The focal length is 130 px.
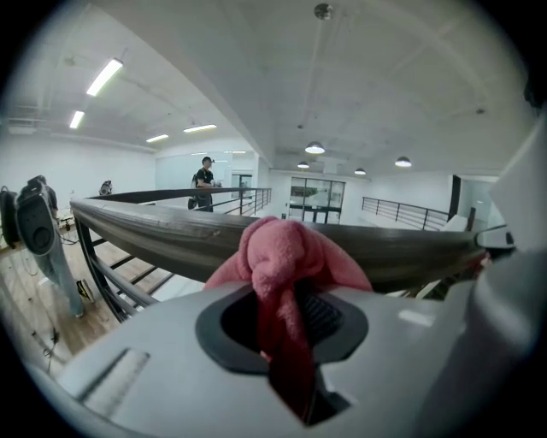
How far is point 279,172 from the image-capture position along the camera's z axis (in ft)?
23.217

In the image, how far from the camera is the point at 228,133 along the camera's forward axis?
445.6 cm

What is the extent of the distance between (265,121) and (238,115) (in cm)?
201.9

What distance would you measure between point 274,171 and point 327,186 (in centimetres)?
339.8

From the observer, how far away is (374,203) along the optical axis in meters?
5.921

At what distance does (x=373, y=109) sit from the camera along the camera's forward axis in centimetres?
244.2

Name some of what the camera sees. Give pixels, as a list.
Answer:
- pink cloth (286, 252)
- handrail (155, 227)

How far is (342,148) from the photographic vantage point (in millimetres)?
5307

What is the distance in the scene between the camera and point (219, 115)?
3.623 m

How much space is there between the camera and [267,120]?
3512 mm

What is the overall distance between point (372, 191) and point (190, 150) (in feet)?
30.808

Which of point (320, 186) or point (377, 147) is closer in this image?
point (377, 147)

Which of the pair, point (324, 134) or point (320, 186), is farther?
point (320, 186)

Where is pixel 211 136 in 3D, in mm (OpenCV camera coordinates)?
(-2543, -3103, 4431)

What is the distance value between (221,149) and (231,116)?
10.994 feet

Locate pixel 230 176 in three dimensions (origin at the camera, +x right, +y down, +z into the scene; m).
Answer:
(-1.620, -1.340, 4.482)

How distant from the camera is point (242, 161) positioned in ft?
20.680

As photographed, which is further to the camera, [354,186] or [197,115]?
[354,186]
